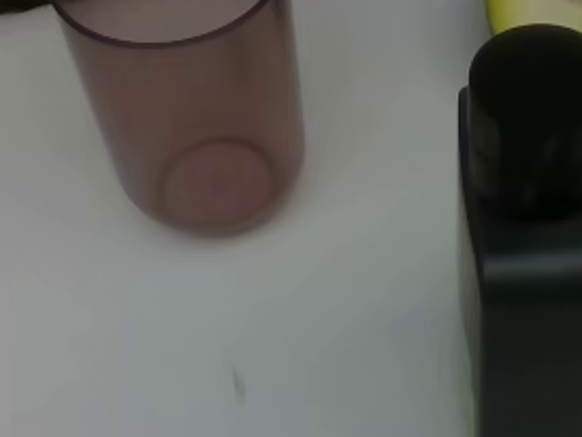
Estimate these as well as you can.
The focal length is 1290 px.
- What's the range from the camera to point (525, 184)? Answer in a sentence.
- From the lens, point (525, 184) is about 281 millimetres away.
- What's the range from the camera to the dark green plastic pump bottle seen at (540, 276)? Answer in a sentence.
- From the lens, the dark green plastic pump bottle seen at (540, 276) is about 285 millimetres away.
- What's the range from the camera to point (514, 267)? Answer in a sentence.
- From the lens, point (514, 267) is about 286 millimetres away.
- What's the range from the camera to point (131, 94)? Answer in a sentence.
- From the lens, point (131, 94) is about 364 millimetres away.
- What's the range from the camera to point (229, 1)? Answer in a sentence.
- From the lens, point (229, 1) is about 365 millimetres away.
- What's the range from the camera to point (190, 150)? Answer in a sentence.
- From the lens, point (190, 150) is about 385 millimetres away.
